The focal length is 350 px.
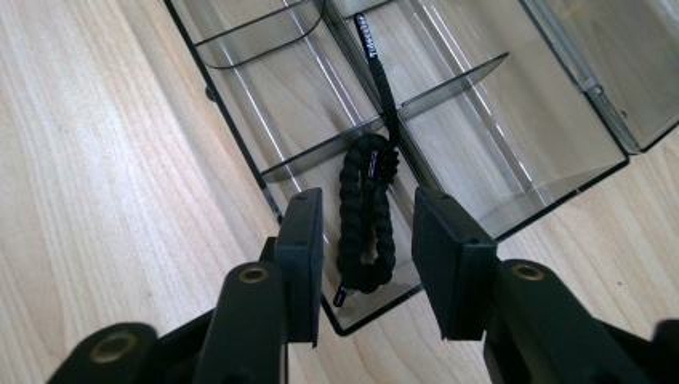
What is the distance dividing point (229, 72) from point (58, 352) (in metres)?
0.139

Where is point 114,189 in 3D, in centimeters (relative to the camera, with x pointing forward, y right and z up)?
(15.2, -9.8, 0.1)

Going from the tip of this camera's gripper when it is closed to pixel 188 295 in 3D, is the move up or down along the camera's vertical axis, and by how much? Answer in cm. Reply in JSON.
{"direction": "down", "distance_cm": 3.8}

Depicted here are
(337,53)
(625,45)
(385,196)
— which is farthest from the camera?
(625,45)

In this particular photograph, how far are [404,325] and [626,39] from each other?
20.6 cm

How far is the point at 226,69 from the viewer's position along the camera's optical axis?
16.6 cm

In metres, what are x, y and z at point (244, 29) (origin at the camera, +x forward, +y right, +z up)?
(0.169, -0.046, 0.079)

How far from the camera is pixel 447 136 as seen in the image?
17.5 cm

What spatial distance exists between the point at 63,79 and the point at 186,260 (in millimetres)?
101

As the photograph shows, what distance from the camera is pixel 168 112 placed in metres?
0.160

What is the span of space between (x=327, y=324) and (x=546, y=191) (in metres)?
0.125

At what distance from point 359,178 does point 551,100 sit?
0.385 feet

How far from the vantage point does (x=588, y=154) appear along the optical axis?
0.592 ft

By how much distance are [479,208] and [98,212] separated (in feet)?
0.571

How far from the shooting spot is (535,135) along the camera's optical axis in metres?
0.180

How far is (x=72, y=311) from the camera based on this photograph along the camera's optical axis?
0.466 feet

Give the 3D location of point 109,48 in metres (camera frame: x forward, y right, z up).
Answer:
(0.163, -0.108, 0.067)

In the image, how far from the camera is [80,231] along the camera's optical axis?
0.484ft

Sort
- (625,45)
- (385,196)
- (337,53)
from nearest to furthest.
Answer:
(385,196) → (337,53) → (625,45)

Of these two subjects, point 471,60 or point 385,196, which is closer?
point 385,196

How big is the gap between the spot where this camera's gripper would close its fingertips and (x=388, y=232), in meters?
0.037

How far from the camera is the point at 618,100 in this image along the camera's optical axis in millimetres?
190

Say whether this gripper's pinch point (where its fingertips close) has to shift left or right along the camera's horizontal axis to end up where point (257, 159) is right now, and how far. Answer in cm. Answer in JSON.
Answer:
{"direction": "left", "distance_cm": 4.7}

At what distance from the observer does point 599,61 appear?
194 mm

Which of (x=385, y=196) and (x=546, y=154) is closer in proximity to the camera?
(x=385, y=196)

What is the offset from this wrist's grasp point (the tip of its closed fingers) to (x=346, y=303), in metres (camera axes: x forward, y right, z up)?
(0.042, -0.005, -0.043)
